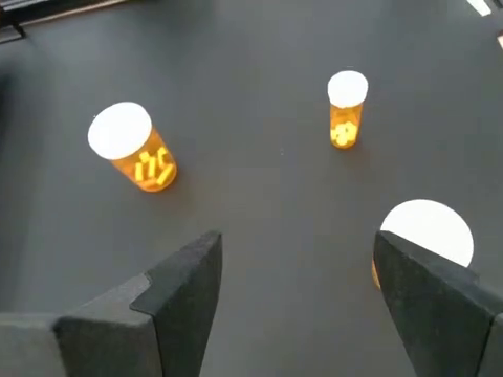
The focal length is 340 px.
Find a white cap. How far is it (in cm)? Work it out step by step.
Location: (119, 131)
Edges: (94, 150), (145, 110)
Apparent span = √((145 − 94)² + (150 − 110)²) = 65 px
Actual span ≈ 4.6 cm
Distance = focal length × actual span / apparent span = 340 × 4.6 / 65 = 24.1 cm
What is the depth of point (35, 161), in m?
0.327
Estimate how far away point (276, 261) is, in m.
0.249
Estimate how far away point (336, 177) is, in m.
0.272
